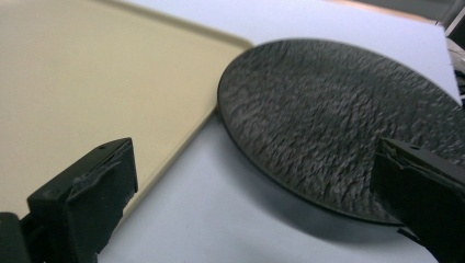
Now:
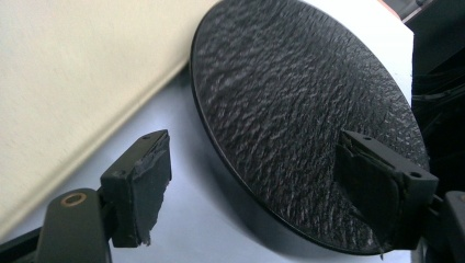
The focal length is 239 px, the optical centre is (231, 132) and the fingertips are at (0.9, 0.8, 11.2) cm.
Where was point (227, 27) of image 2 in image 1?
[244, 74]
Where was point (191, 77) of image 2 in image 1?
[220, 112]
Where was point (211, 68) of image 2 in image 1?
[235, 103]
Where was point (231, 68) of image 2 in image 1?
[252, 100]
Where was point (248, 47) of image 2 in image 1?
[264, 83]
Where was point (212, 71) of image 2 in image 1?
[236, 105]
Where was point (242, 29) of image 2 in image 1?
[257, 71]
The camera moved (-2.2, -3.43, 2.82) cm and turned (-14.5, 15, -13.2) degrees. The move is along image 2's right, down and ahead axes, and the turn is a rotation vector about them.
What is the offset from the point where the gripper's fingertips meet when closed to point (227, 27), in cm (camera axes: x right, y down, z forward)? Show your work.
Match in image 1: (244, 74)
Lens distortion: small
Corrected for the turn = (244, 74) rotated by (14.5, -15, 13.2) degrees = (201, 1)
Shift in x = 201 − 227 = -26 px
Pixels from centre = 201 − 231 = -30 px
Depth = (focal length × move right − pixels from centre × move ahead) ÷ shift = (239 × (-2.2) − (-30) × 2.82) ÷ (-26) = (-525.8 − (-84.6)) ÷ (-26) = -441.2 ÷ (-26) = 17.0 cm
Right of the camera = (x − centre x) × depth ÷ focal length = (227 − 231) × 17.0 ÷ 239 = -0.3 cm
Down from the camera = (y − centre y) × depth ÷ focal length = (27 − 132) × 17.0 ÷ 239 = -7.5 cm
From the fingertips = (right, down, depth) − fingertips = (-0.3, -7.5, 17.0) − (0.9, 0.8, 11.2) = (-1.2, -8.3, 5.8) cm
Would the fingertips close on that exact spot? no
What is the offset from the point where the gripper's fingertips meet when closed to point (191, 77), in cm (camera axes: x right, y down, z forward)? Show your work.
Match in image 1: (220, 112)
Lens distortion: small
Corrected for the turn = (220, 112) rotated by (14.5, -15, 13.2) degrees = (166, 36)
Shift in y = 36 − 77 = -41 px
Pixels from centre = 36 − 132 = -96 px
Depth = (focal length × move down − pixels from centre × move ahead) ÷ shift = (239 × (-3.43) − (-96) × 2.82) ÷ (-41) = (-819.77 − (-270.72)) ÷ (-41) = -549.05 ÷ (-41) = 13.4 cm
Right of the camera = (x − centre x) × depth ÷ focal length = (191 − 231) × 13.4 ÷ 239 = -2.2 cm
Down from the camera = (y − centre y) × depth ÷ focal length = (77 − 132) × 13.4 ÷ 239 = -3.1 cm
From the fingertips = (right, down, depth) − fingertips = (-2.2, -3.1, 13.4) − (0.9, 0.8, 11.2) = (-3.1, -3.9, 2.2) cm
Would the fingertips close on that exact spot? no
